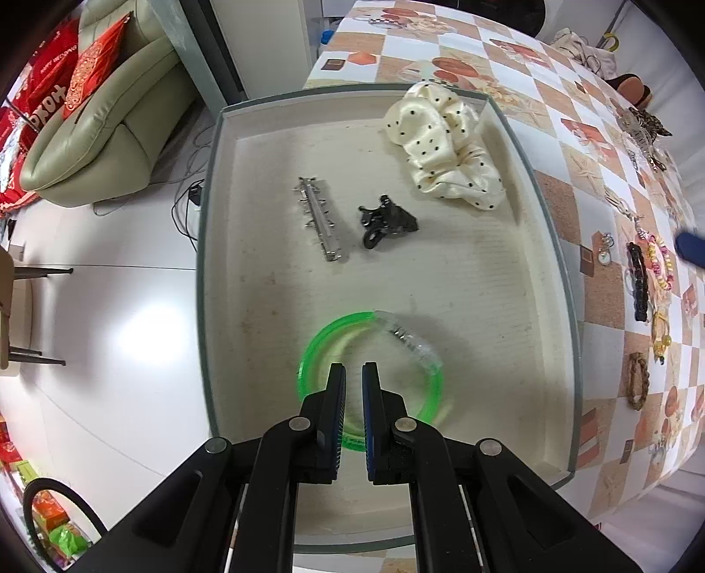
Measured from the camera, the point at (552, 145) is 18.8 centimeters away.
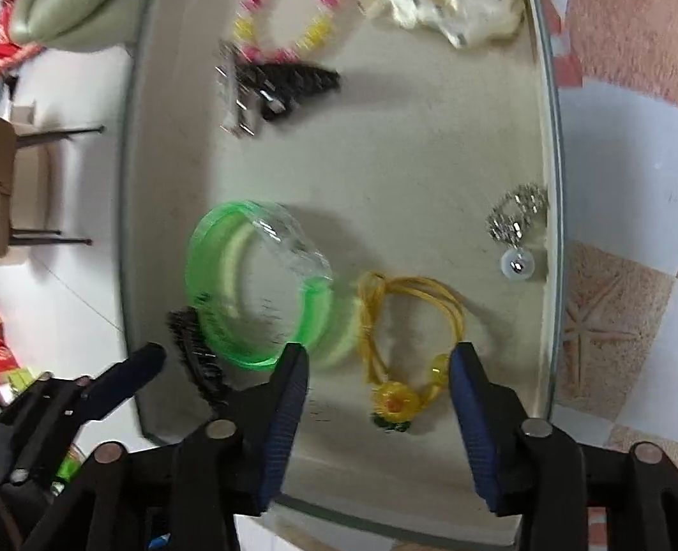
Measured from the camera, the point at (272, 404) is 9.2 centimeters away.
